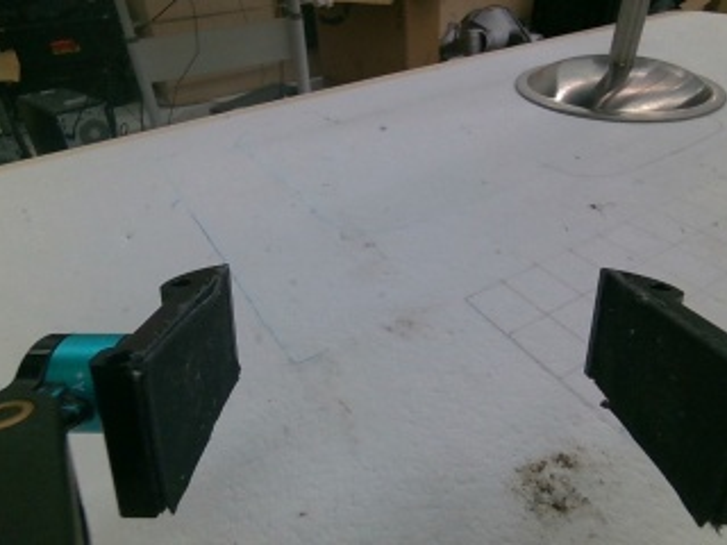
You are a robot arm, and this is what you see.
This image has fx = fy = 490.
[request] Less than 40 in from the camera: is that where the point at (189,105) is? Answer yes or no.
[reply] no
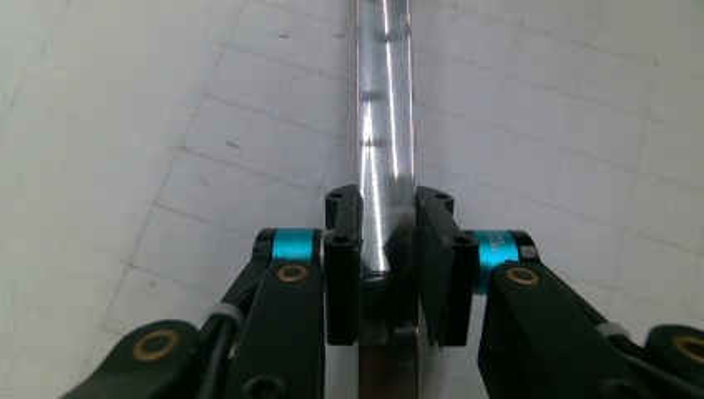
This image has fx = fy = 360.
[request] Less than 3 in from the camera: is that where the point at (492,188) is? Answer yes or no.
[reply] no
